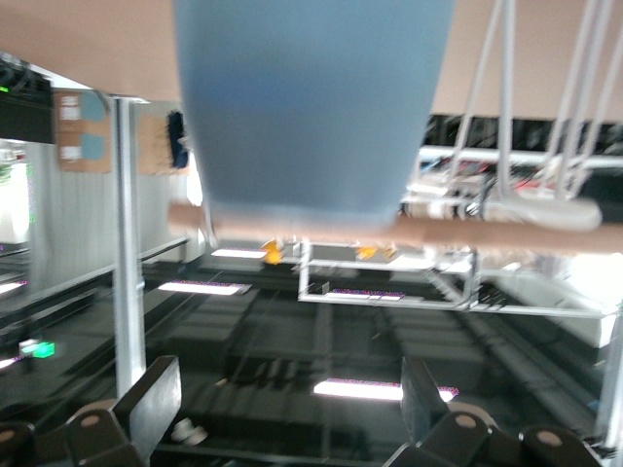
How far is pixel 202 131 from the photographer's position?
0.471 feet

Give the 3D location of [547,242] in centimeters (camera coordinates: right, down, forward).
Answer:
(9.5, 0.2, 15.2)

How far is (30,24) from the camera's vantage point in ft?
1.353

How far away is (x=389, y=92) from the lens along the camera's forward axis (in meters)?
0.137

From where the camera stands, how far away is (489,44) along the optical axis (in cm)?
39.2

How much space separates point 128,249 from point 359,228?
2.822ft

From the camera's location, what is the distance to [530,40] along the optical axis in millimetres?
374

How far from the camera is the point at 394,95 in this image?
13.8 centimetres

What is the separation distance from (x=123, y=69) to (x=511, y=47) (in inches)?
20.90

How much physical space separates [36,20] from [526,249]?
0.515 meters

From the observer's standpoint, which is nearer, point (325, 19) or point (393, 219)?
point (325, 19)

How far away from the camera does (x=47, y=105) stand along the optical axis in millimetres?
703

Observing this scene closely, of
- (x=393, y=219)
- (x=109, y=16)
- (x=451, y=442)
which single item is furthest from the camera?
(x=109, y=16)

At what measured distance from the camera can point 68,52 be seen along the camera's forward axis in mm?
502

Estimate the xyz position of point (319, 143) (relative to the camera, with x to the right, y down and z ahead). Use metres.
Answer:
(0.002, -0.036, 0.142)

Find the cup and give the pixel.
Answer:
(311, 107)

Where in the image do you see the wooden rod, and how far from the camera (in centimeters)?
(506, 232), 15.3 centimeters

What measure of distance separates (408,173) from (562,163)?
0.055 metres
